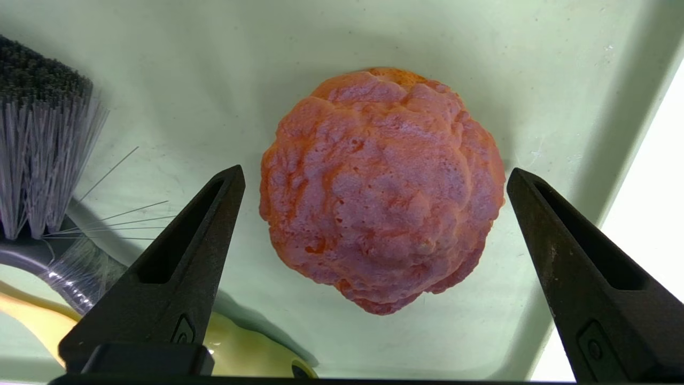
d_depth(point (271,305), point (118,131)) (m): 0.042
Euclidean point (422,325)–point (403,84) (m): 0.127
camera depth of point (39,46) (m): 0.120
distance camera to point (403,84) (m): 0.097
